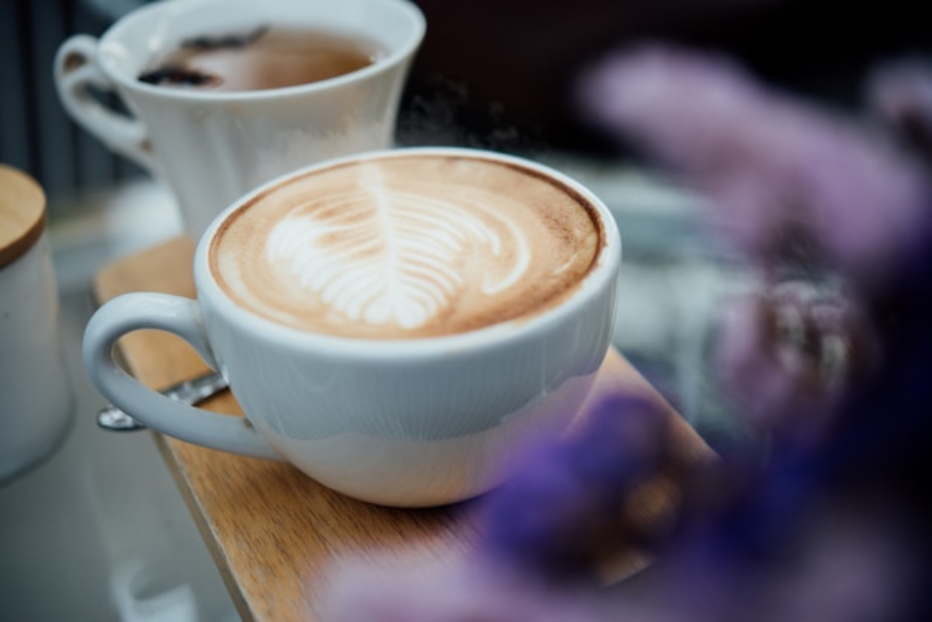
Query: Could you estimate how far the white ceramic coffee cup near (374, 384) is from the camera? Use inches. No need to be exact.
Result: 13
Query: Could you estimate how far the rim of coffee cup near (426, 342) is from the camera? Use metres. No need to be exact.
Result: 0.33
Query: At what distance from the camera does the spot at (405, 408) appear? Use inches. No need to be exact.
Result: 13
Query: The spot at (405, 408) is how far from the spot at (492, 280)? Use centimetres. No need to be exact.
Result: 5
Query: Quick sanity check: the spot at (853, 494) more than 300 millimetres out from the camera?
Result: No.
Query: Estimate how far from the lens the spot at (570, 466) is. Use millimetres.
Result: 203
